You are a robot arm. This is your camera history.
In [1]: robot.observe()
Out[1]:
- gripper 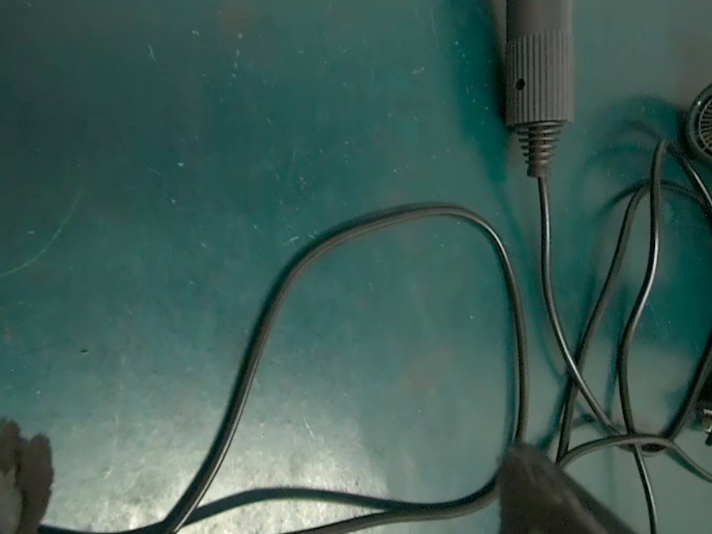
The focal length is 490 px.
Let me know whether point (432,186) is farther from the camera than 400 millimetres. No
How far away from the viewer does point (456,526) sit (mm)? In this image, the depth of point (456,526) is roughly 281 millimetres.
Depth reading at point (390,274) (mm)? The camera sees point (390,274) at a depth of 253 millimetres.
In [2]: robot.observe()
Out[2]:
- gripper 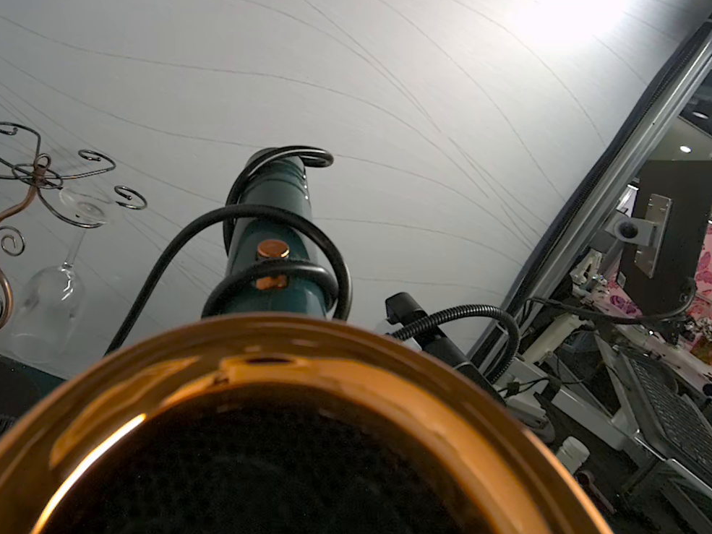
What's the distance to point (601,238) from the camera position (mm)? The depth of point (601,238) is 890 millimetres.
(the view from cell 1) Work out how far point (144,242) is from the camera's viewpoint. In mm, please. Judging by eye, point (144,242) is 183 millimetres from the camera.
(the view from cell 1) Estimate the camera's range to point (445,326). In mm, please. From the lens, point (445,326) is about 275 millimetres away.
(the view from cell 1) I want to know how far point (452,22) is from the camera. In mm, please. The camera's distance to point (452,22) comes out to 275 millimetres.
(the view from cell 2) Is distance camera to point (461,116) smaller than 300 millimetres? No
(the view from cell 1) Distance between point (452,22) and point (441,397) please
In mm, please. distance from point (452,22) to point (441,397) is roughly 191 millimetres
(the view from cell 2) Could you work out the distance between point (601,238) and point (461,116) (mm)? A string stretched from point (601,238) to point (461,116) would measure 318 millimetres.
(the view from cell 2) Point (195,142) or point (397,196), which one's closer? Of point (397,196) and point (195,142), the camera is closer to point (195,142).
